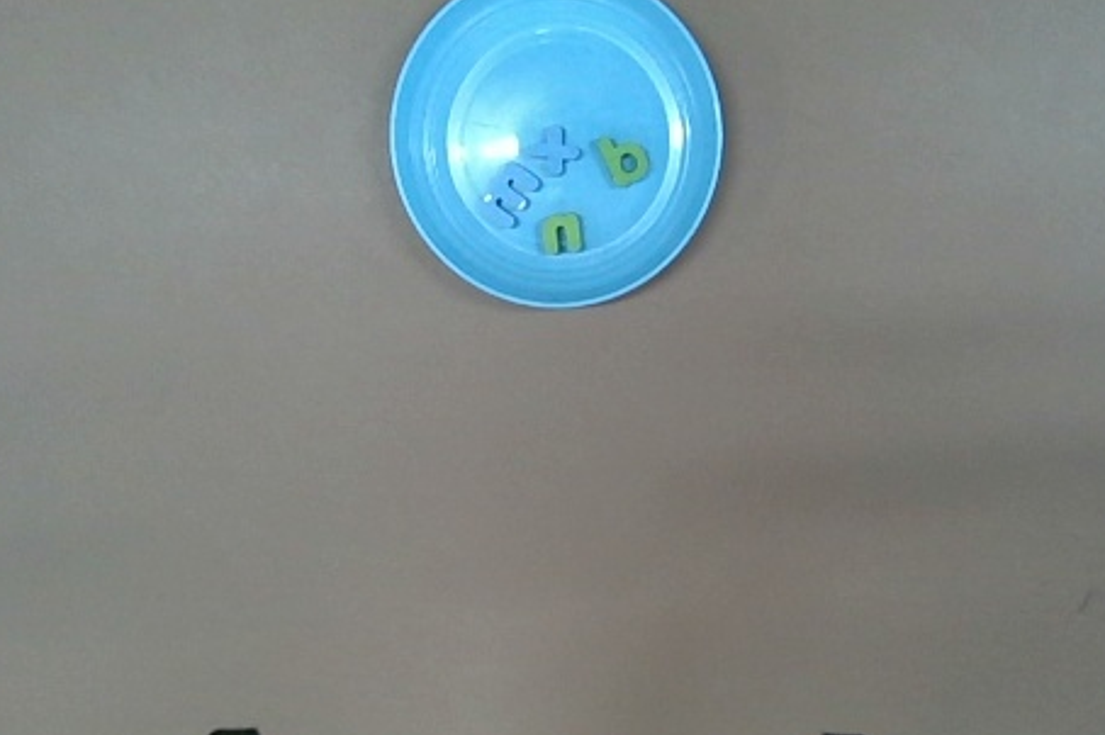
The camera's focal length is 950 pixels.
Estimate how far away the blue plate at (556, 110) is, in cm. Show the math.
Physical size ≈ 19.8 cm
Edges: (393, 136), (721, 136)
Size in pixels = 721 - 393 = 328 px
Distance from the camera = focal length * physical size / size in pixels = 950 * 19.8 / 328 = 57.3 cm
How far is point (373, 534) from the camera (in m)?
0.643
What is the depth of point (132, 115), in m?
0.585
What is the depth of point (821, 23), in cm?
57.3
